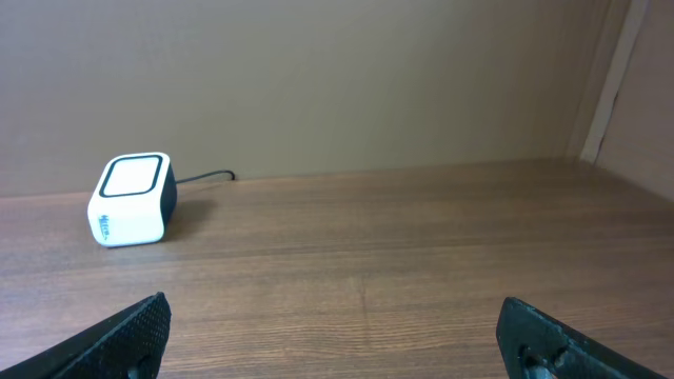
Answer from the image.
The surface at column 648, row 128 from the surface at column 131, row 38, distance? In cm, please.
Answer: roughly 81.7 centimeters
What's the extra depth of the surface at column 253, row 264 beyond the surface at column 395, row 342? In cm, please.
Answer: roughly 10.5 centimeters
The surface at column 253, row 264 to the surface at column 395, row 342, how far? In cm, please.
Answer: roughly 18.8 centimeters
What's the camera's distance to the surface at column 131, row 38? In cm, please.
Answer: roughly 51.1 centimeters
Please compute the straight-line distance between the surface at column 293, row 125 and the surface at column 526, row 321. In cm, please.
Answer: roughly 54.1 centimeters
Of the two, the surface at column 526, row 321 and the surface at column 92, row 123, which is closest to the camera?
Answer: the surface at column 526, row 321
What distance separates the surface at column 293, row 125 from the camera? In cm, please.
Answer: roughly 59.1 centimeters
